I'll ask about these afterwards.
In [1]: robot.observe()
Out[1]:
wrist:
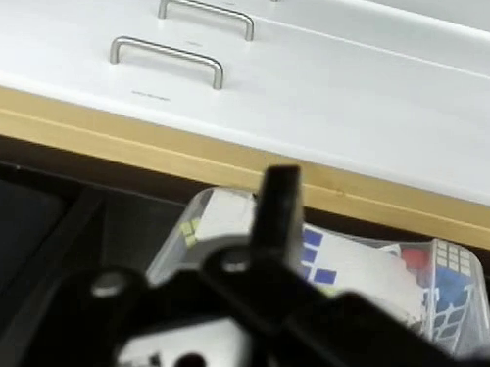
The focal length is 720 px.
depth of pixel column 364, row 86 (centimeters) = 79.1
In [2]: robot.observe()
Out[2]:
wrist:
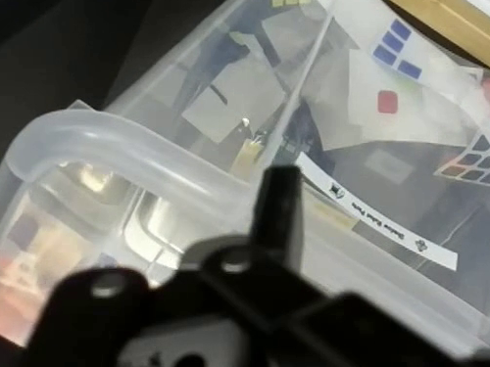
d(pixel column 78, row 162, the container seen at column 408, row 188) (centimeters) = 19.2
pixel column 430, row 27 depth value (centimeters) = 55.4
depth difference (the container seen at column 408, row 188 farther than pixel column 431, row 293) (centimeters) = 10.4
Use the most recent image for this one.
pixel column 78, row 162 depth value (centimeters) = 26.9
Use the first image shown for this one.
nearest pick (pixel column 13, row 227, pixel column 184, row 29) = pixel column 13, row 227
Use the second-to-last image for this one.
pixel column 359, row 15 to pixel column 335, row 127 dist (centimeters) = 35.5
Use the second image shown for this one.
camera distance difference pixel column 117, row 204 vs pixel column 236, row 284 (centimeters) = 17.0
